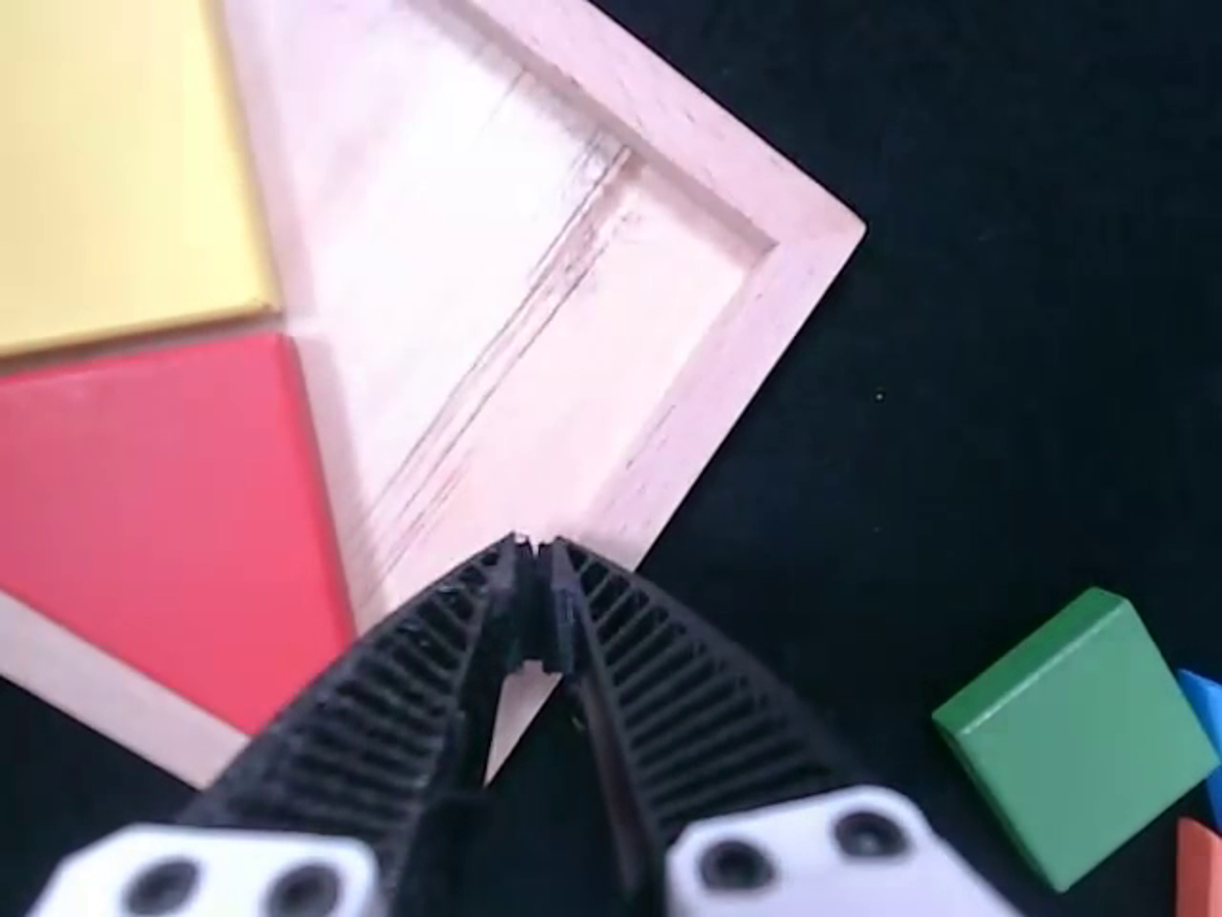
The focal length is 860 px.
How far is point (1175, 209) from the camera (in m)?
0.141
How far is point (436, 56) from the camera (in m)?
0.127
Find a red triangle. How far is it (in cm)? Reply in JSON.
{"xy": [155, 497], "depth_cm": 12.2}
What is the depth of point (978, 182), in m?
0.138
